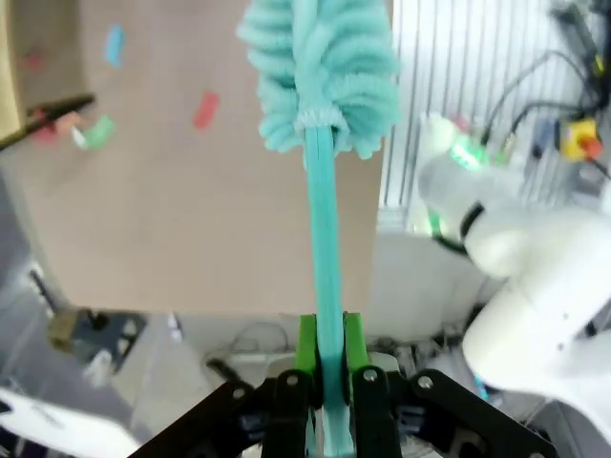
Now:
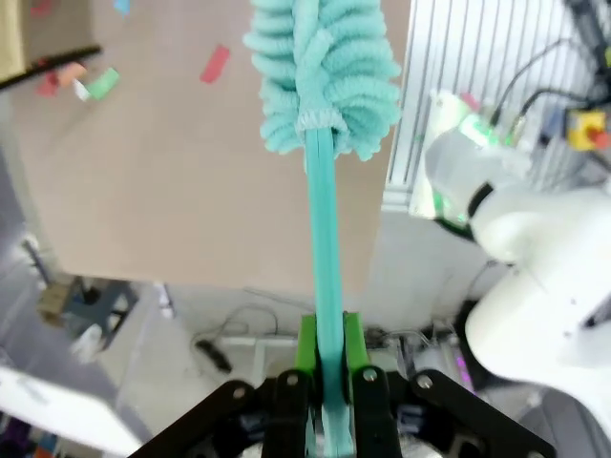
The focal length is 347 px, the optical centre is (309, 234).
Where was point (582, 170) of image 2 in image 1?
[578, 176]
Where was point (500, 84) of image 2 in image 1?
[489, 103]
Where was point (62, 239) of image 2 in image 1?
[71, 277]
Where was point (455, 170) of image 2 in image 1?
[448, 193]
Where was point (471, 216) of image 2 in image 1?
[464, 235]
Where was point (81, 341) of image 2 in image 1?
[92, 365]
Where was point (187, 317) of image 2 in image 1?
[196, 337]
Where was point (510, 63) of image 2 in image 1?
[498, 81]
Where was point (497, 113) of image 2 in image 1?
[487, 132]
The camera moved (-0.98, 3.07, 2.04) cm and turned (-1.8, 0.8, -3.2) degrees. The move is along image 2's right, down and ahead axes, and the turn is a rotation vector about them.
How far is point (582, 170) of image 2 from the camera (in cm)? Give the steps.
Match in image 1: (578, 176)
Lens distortion: too large to triangulate
Depth by eye ≈ 61.0 cm
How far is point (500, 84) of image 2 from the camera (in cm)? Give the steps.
Match in image 1: (489, 103)
Lens distortion: too large to triangulate
Depth by eye ≈ 51.4 cm
